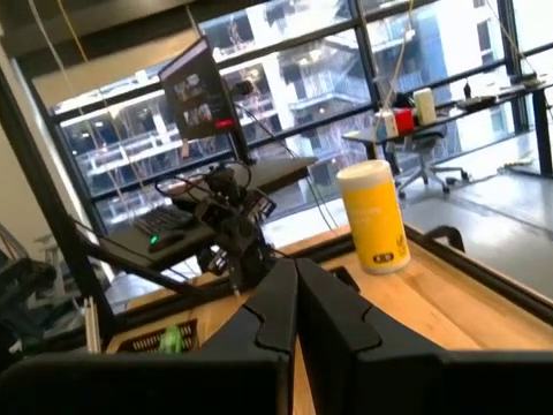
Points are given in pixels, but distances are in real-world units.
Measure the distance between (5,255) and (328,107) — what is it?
327.9cm

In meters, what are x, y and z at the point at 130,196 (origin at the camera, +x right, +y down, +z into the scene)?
(-1.528, -0.115, 3.863)

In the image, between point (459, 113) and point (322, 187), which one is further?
point (322, 187)

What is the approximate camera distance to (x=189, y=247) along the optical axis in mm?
1163

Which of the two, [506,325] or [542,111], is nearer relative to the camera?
[506,325]

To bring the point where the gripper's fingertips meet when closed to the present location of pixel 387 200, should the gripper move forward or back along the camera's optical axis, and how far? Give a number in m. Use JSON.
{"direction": "forward", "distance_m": 0.614}

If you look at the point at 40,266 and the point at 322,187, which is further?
the point at 322,187

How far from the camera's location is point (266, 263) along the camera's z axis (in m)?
0.889

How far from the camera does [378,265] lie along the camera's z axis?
0.760 metres

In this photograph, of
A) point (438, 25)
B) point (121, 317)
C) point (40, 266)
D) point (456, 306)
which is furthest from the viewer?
point (438, 25)

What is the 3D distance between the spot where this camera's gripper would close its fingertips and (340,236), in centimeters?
88.0

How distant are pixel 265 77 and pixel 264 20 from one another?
0.564 m

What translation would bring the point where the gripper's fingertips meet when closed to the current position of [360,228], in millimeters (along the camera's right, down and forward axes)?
(160, 24, 645)

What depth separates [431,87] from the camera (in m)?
3.870

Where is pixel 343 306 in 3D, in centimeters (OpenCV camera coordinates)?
(1.3, 1.9, 7.4)

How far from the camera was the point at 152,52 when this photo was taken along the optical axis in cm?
358.4

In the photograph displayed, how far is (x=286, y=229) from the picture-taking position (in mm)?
3666

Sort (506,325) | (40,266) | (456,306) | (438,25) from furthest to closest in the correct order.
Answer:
(438,25), (40,266), (456,306), (506,325)

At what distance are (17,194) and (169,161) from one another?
1402 mm

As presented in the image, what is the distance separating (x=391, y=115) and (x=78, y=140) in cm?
300.2

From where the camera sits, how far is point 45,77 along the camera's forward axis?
3462 mm

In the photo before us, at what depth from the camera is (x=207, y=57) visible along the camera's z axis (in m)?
1.249

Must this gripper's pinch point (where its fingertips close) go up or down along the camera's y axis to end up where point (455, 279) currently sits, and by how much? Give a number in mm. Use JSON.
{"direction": "down", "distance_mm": 110}

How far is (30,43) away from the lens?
128.22 inches

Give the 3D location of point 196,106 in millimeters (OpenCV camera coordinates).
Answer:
(-313, -395, 1452)

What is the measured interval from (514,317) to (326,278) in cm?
58.1

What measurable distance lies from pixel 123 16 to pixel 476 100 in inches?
120.58
